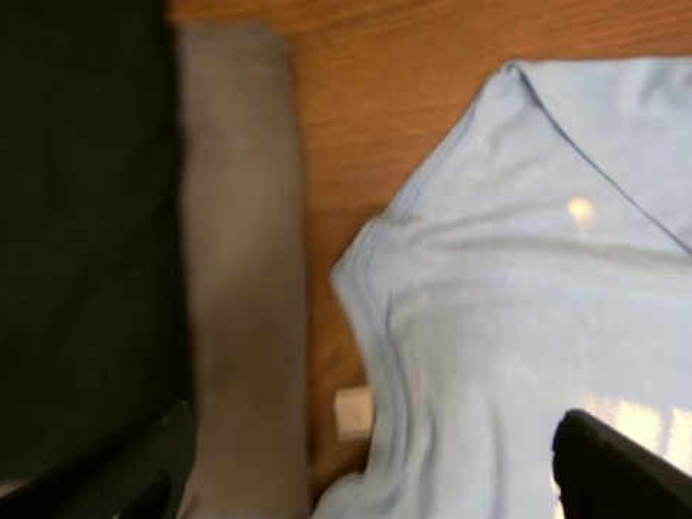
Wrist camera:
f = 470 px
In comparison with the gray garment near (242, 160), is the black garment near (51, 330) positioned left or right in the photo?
left

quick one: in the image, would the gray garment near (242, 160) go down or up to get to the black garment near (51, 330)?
down

